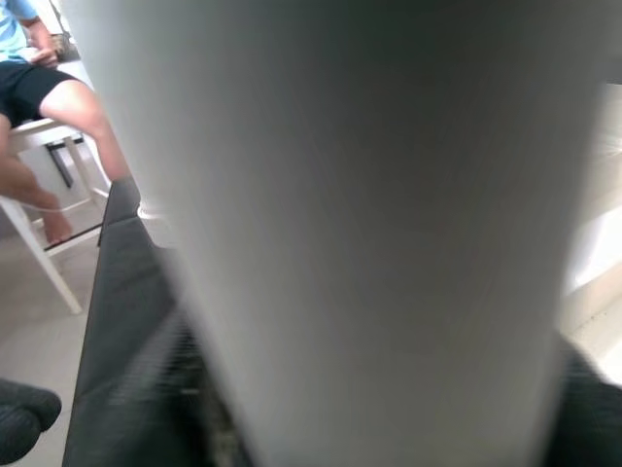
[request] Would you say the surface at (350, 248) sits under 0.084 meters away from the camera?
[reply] yes
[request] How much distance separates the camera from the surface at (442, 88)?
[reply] It's roughly 4.2 centimeters from the lens.
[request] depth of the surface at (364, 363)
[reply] The depth is 6.3 centimeters.
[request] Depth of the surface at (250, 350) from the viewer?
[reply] The surface at (250, 350) sits about 6.5 centimeters away.
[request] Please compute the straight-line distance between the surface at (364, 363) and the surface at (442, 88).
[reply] 4.3 centimeters
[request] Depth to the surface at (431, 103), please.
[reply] Around 4.2 centimeters.
